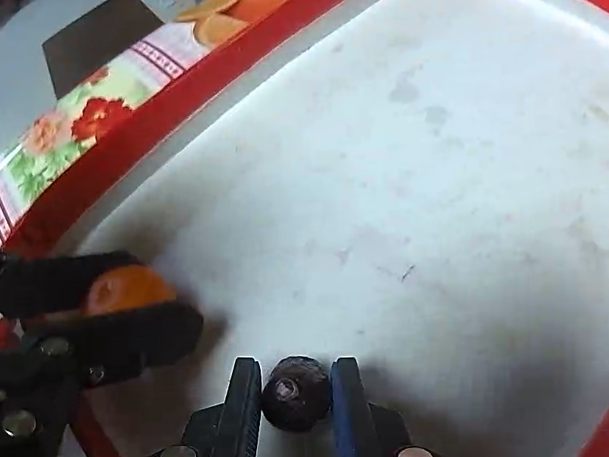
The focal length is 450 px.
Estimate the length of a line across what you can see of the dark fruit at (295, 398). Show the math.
Real size: about 2.2 cm
Endpoints: (295, 356), (295, 433)
Apparent size = 433 - 356 = 77 px
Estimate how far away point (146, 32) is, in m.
0.793
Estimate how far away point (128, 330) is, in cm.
11.5
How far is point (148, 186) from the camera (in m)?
0.191
